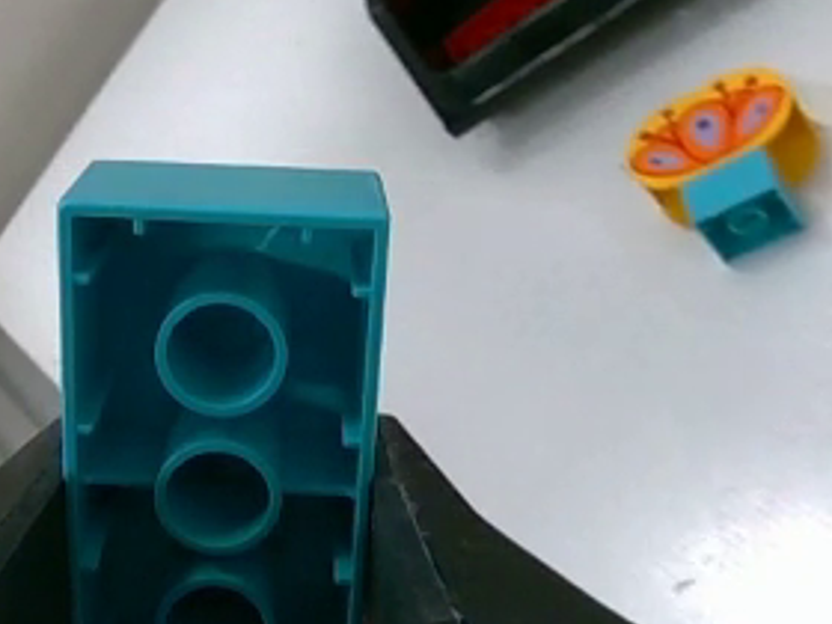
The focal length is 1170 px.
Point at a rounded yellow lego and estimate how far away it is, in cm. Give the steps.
Pixel: (750, 108)
Endpoints: (649, 189), (802, 108)
Size in pixels = √((802 − 649)² + (189 − 108)²) = 173 px
Actual size ≈ 5.9 cm
Depth = focal length × actual size ÷ size in pixels = 1170 × 5.9 ÷ 173 = 39.9 cm
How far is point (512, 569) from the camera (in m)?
0.094
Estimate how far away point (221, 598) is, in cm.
12.8
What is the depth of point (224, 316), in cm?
12.3
